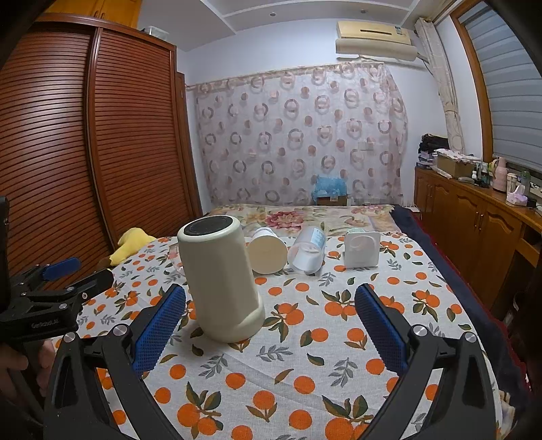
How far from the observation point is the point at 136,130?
898mm

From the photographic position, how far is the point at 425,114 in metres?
1.52

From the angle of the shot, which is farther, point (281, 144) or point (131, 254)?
point (281, 144)

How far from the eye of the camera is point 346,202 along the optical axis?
2.06 meters

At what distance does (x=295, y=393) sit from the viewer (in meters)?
0.15

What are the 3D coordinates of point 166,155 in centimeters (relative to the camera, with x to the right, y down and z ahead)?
(-67.2, -47.8, 118.6)

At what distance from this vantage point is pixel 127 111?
2.629ft

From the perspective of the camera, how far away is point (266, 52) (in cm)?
169.0

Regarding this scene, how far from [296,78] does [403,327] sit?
233.2cm

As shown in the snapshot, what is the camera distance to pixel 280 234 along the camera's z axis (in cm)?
116.3

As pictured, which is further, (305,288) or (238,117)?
(238,117)

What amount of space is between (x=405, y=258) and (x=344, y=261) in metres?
0.13

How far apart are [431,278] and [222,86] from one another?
8.195ft

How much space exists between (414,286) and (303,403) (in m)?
0.24

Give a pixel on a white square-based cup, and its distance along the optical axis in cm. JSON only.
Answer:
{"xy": [362, 248], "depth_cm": 32.5}

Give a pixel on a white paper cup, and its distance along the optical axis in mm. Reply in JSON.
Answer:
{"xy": [267, 250], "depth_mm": 339}

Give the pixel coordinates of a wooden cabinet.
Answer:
[473, 219]

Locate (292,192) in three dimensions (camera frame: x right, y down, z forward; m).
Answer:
(0.250, -0.386, 2.239)

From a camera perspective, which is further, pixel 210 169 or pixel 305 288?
pixel 210 169

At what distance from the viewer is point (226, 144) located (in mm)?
2181

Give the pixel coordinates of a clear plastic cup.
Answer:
[308,250]
